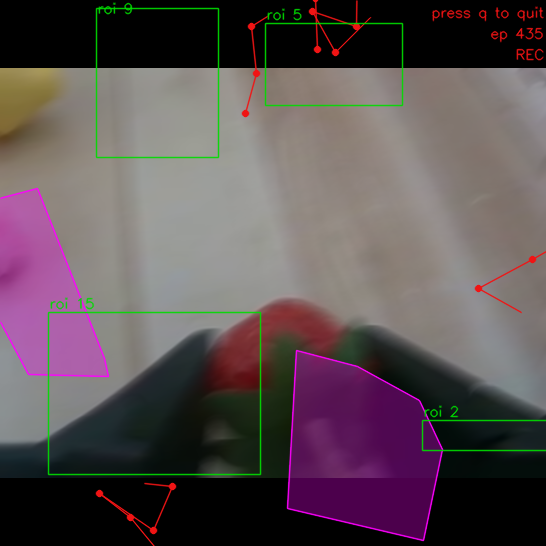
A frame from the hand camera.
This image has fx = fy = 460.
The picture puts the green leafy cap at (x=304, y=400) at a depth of 8 cm.
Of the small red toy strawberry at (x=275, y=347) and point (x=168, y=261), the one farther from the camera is point (x=168, y=261).
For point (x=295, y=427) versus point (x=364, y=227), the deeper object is point (x=364, y=227).
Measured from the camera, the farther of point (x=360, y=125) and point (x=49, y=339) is point (x=360, y=125).
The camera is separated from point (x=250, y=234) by 13 cm.
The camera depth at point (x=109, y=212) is 14 cm.
